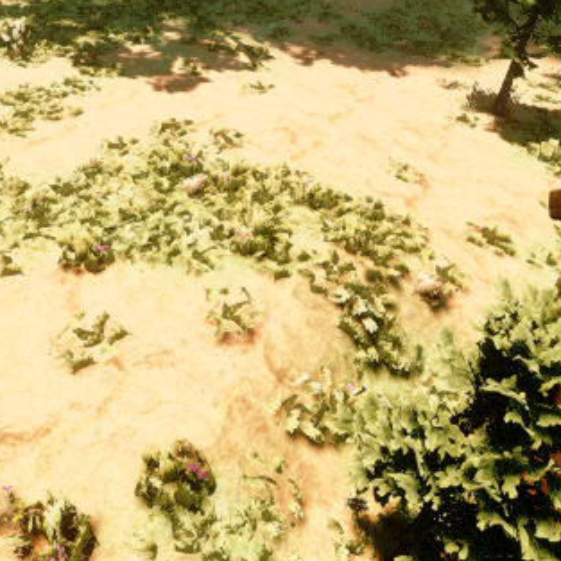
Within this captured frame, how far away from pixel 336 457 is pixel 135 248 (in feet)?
11.5

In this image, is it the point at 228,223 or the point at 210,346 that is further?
the point at 228,223

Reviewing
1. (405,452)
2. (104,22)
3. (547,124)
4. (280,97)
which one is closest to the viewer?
(405,452)

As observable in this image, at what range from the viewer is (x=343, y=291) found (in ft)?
25.3

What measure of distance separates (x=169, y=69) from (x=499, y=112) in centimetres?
816

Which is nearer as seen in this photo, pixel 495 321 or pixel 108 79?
pixel 495 321

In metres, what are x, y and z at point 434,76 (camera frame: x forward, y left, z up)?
(15.94, -4.34, 5.86)

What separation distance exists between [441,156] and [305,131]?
9.23 ft

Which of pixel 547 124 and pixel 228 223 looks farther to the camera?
pixel 547 124

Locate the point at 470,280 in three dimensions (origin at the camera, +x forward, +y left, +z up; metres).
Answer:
(8.71, -2.72, 0.08)

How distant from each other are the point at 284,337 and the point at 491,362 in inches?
116

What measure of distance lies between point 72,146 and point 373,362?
6.28 meters

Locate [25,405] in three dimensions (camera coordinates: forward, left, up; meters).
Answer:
(6.04, 2.66, -1.26)

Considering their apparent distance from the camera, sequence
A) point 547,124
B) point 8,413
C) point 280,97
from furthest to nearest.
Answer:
point 547,124 > point 280,97 > point 8,413

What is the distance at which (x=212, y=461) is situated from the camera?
6.12m

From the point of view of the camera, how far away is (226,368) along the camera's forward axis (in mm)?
6686

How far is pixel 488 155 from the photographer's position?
1221cm

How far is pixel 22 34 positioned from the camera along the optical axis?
44.8 ft

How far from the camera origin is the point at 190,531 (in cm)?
565

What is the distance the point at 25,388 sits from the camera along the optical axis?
6145 mm

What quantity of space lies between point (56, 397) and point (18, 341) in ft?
2.76

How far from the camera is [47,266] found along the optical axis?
7312 mm

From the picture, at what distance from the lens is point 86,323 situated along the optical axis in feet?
22.0
